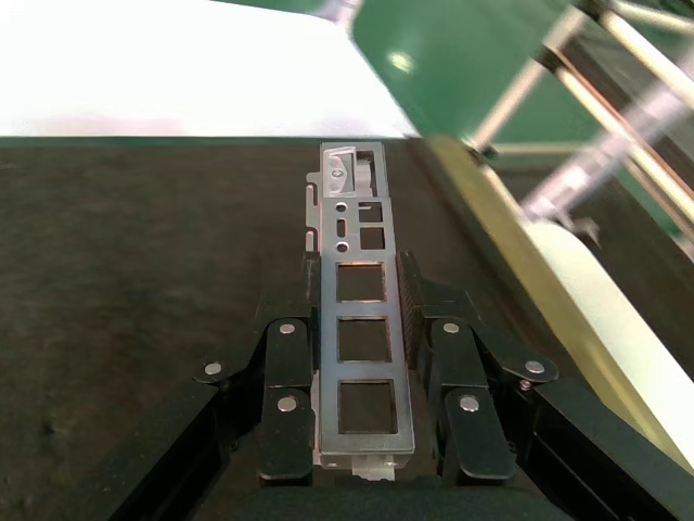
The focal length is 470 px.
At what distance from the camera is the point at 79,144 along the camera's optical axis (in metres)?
0.274

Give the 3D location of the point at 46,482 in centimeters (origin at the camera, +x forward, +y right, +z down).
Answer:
(18.3, -12.1, 8.9)

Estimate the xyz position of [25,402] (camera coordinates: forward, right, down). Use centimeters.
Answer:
(19.4, -13.7, 6.0)

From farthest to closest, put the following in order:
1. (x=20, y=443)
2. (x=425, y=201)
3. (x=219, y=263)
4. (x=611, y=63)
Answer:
(x=611, y=63)
(x=425, y=201)
(x=219, y=263)
(x=20, y=443)

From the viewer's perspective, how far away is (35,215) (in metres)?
0.239

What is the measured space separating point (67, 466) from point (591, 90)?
104.9 cm

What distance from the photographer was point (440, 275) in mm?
348

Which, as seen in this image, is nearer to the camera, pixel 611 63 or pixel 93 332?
pixel 93 332

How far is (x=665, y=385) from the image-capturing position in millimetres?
454

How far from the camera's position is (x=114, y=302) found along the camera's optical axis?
0.764 feet

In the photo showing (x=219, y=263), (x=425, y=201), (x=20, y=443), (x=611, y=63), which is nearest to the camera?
(x=20, y=443)

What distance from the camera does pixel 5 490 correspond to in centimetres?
17.6

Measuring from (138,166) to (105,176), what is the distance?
2.1 cm

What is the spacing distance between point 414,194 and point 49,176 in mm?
255

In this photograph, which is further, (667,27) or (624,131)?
(667,27)

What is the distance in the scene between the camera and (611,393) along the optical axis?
1.154ft

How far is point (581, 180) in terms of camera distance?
49.7 centimetres

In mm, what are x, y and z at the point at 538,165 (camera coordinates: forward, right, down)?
(1391, 556, -276)

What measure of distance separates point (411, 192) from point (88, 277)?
0.803 feet

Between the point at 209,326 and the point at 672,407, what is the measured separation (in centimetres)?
43.5

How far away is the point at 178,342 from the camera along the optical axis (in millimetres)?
236

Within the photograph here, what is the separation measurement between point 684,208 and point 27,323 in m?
0.942
